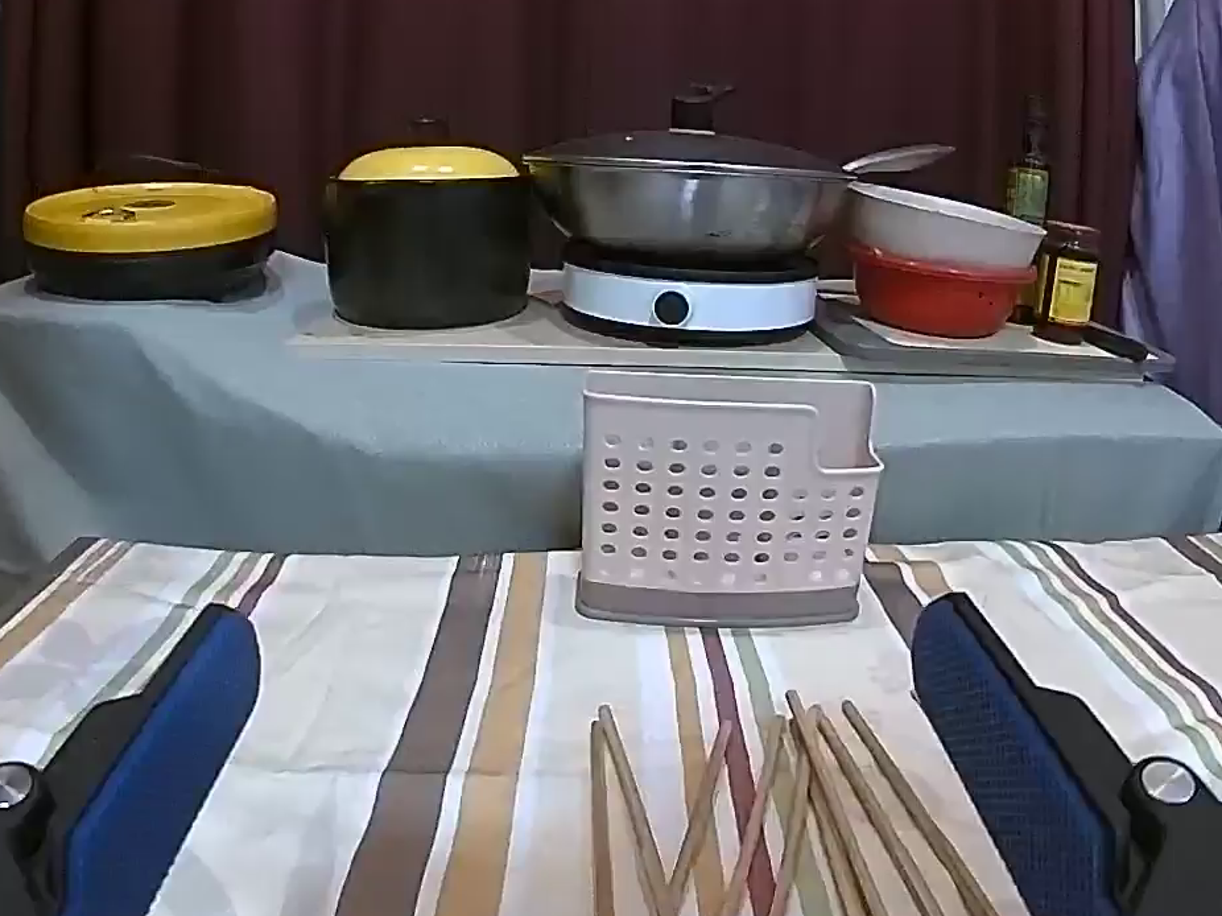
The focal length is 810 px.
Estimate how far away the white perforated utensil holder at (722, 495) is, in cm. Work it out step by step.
Actual size: about 18.0 cm
Edges: (583, 495), (873, 505)
Size in pixels = sqrt((873 - 583)^2 + (505 - 495)^2) = 290 px
Depth = focal length * actual size / size in pixels = 810 * 18.0 / 290 = 50.3 cm
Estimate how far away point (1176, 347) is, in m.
0.843
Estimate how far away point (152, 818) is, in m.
0.073
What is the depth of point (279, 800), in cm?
31.6
